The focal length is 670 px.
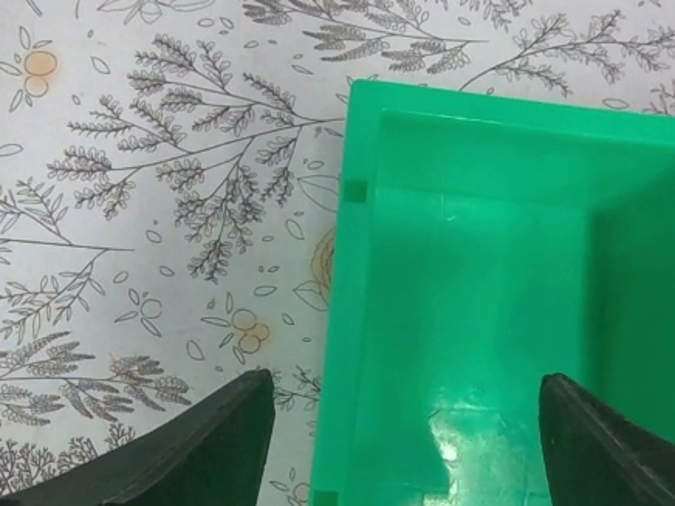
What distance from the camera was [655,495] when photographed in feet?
0.245

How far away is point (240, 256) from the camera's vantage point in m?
0.278

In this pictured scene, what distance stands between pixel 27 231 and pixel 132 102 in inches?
2.65

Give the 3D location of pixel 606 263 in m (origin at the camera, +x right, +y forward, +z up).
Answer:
(0.110, 0.262, -0.004)

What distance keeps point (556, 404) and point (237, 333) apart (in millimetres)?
166

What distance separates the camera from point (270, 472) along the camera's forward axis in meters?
0.260

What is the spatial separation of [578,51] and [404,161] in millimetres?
110

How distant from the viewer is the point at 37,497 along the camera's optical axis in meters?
0.082

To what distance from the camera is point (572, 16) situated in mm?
294

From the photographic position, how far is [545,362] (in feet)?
0.858

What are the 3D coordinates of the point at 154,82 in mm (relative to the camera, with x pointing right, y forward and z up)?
(-75, 294, 70)

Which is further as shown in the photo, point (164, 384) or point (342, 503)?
point (164, 384)

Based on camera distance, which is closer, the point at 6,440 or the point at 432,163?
the point at 432,163

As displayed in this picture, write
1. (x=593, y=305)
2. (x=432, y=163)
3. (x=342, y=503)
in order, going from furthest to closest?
(x=593, y=305) > (x=432, y=163) > (x=342, y=503)

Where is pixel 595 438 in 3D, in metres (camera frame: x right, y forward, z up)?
(0.041, 0.099, -0.029)

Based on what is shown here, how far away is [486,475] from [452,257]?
8.9cm

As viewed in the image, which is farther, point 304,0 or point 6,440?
point 304,0

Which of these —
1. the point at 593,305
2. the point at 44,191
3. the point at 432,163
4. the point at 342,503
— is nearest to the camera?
the point at 342,503

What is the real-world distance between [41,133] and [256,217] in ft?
0.310

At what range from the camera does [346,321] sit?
19.2 centimetres

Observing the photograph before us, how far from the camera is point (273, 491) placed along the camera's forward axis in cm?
25.9

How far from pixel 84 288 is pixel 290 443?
0.337ft

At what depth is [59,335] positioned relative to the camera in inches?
10.80
